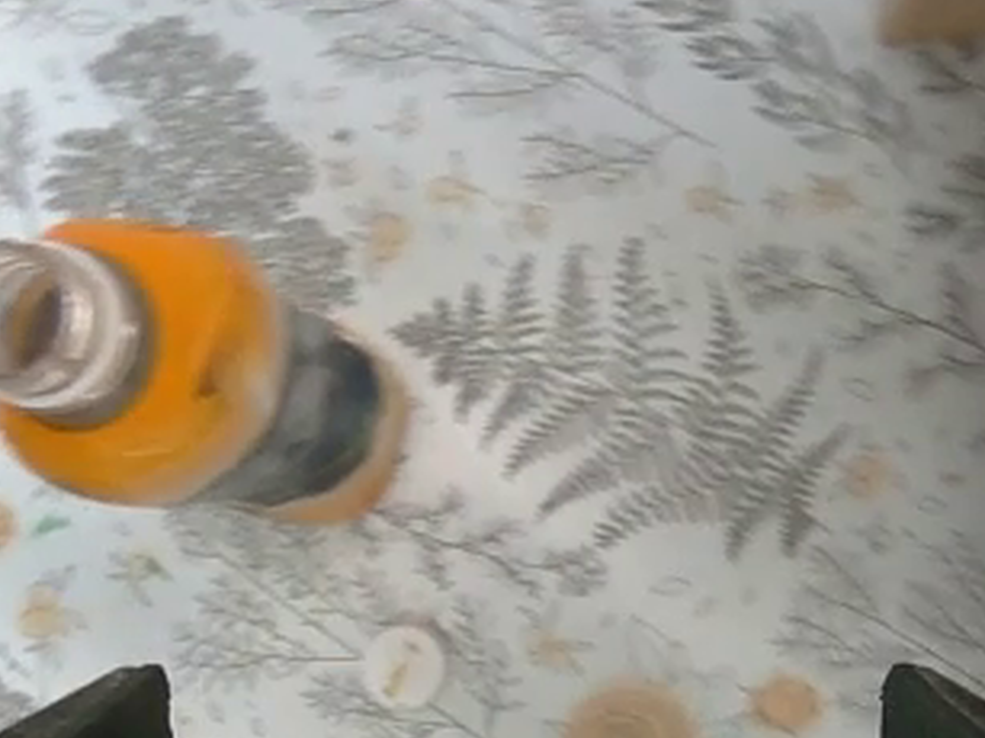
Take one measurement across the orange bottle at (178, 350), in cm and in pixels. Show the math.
Real span ≈ 5.6 cm
Edge pixels: (162, 501), (191, 233)
Apparent span = √((191 - 162)² + (501 - 233)²) = 270 px
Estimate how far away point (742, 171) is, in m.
0.429
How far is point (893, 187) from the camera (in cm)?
42.5
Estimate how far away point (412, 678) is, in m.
0.435
